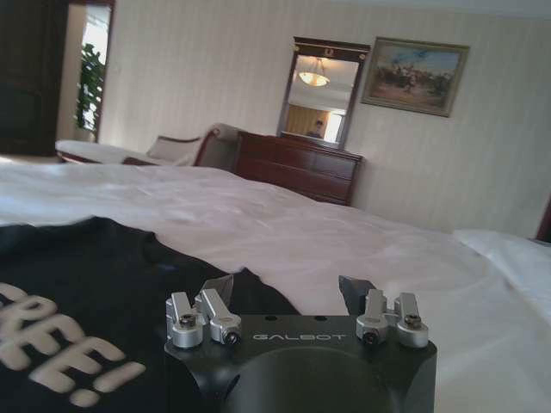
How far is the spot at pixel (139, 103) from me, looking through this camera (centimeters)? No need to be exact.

401

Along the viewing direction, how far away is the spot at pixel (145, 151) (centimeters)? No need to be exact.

405

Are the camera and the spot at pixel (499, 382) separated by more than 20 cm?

yep

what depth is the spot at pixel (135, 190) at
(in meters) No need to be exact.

0.84

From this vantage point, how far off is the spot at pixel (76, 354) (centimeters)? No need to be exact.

26

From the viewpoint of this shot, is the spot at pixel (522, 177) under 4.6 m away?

yep

